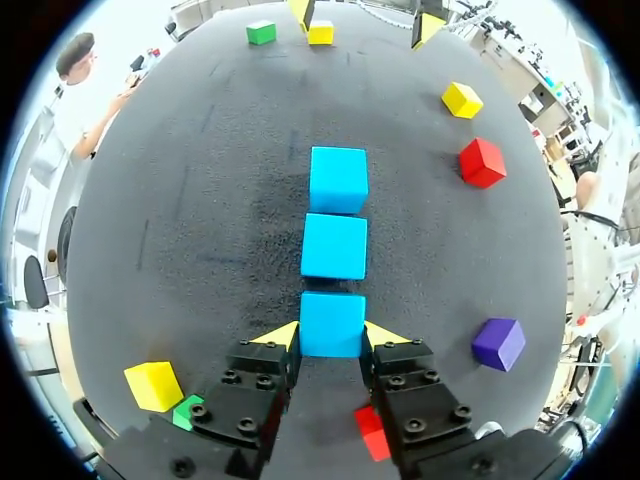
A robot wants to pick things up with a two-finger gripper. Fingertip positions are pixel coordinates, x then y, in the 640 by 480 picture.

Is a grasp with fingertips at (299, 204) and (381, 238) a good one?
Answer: No

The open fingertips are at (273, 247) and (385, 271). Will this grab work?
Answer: Yes

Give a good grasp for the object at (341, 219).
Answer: [[284, 250], [375, 254]]

